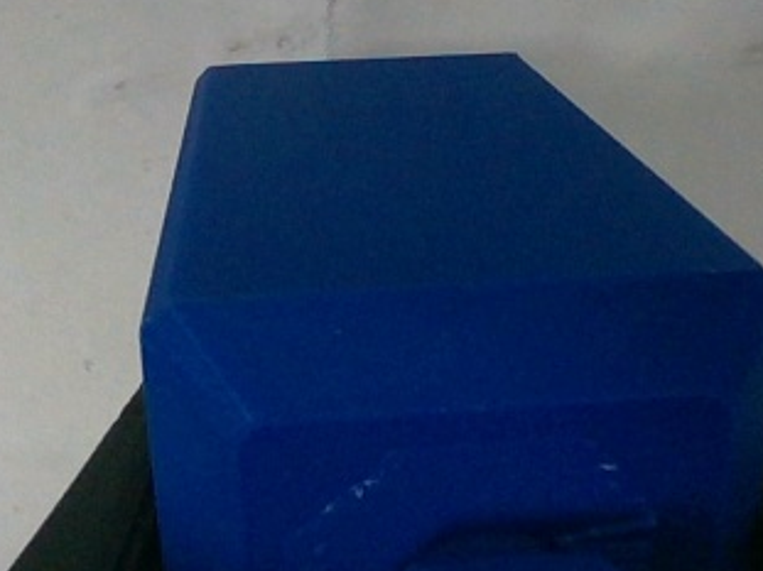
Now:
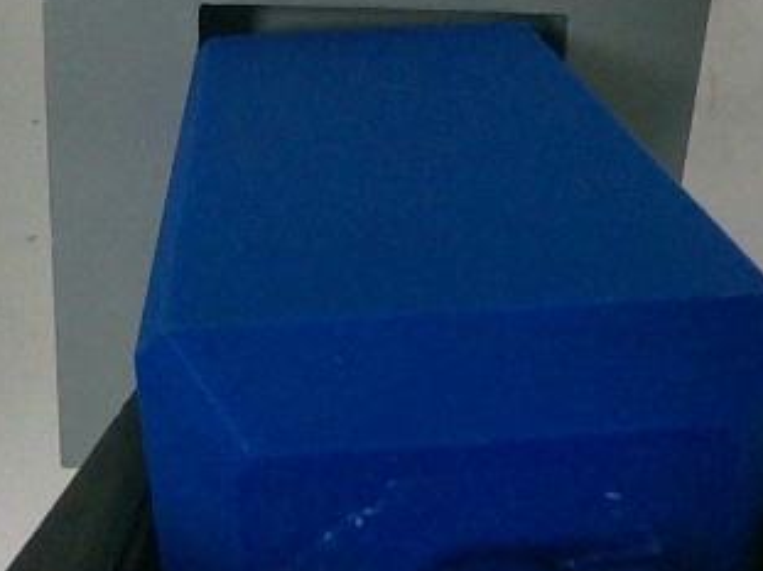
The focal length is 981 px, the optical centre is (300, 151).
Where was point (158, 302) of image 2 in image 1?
on the gripper
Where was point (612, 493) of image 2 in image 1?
on the gripper
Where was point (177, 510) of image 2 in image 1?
on the gripper
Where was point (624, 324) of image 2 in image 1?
on the gripper
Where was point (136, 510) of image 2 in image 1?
on the gripper
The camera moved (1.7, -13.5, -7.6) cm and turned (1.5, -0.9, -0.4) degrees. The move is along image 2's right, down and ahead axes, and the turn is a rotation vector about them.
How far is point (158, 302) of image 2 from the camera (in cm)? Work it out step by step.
In image 1: it moves with the camera, so can't triangulate
Estimated depth ≈ 7.1 cm
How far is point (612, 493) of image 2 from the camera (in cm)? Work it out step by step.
In image 1: it moves with the camera, so can't triangulate
Estimated depth ≈ 6.8 cm
